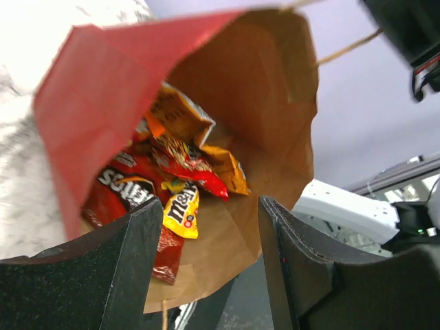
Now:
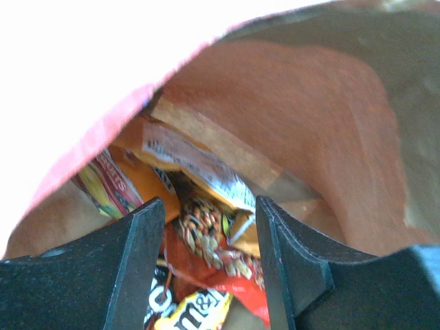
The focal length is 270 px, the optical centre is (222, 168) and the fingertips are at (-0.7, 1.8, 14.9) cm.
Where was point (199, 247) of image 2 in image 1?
[175, 157]
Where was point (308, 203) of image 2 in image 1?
[228, 139]
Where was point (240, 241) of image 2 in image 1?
[205, 145]
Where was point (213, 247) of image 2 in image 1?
[182, 160]
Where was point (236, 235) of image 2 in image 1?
[202, 141]
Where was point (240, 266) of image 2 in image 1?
[203, 166]
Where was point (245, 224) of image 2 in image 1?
[206, 133]
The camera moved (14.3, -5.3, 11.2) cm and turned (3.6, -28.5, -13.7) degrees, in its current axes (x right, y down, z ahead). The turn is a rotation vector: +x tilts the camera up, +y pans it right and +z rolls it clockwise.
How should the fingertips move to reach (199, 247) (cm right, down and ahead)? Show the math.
Match in image 1: (175, 157)
Lens distortion: small
Corrected for the turn = (175, 157) rotated by (-3.6, 28.5, 13.7) degrees = (314, 180)
Parallax in x = 314 - 199 = 115 px
Pixels from centre = 314 - 222 = 92 px
Depth = (focal length × move right - pixels from centre × move ahead) / parallax = (270 × 14.3 - 92 × 11.2) / 115 = (3861 - 1030.4) / 115 = 2830.6 / 115 = 24.6 cm
Right of the camera = (x - centre x) × depth / focal length = (199 - 222) × 24.6 / 270 = -2.1 cm
Down from the camera = (y - centre y) × depth / focal length = (247 - 168) × 24.6 / 270 = 7.2 cm
From the fingertips = (right, down, depth) - fingertips = (-2.1, 7.2, 24.6) - (-0.7, 1.8, 14.9) = (-1.4, 5.4, 9.7) cm
Would the fingertips close on that exact spot? no
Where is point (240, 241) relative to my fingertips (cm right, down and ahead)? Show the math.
Match in image 1: (205, 145)
Lens distortion: small
Corrected for the turn = (205, 145) rotated by (-3.6, 28.5, 13.7) degrees = (350, 174)
Parallax in x = 350 - 240 = 110 px
Pixels from centre = 350 - 222 = 128 px
Depth = (focal length × move right - pixels from centre × move ahead) / parallax = (270 × 14.3 - 128 × 11.2) / 110 = (3861 - 1433.6) / 110 = 2427.4 / 110 = 22.1 cm
Right of the camera = (x - centre x) × depth / focal length = (240 - 222) × 22.1 / 270 = 1.5 cm
Down from the camera = (y - centre y) × depth / focal length = (241 - 168) × 22.1 / 270 = 6.0 cm
From the fingertips = (right, down, depth) - fingertips = (1.5, 6.0, 22.1) - (-0.7, 1.8, 14.9) = (2.2, 4.2, 7.2) cm
Would the fingertips close on that exact spot? no
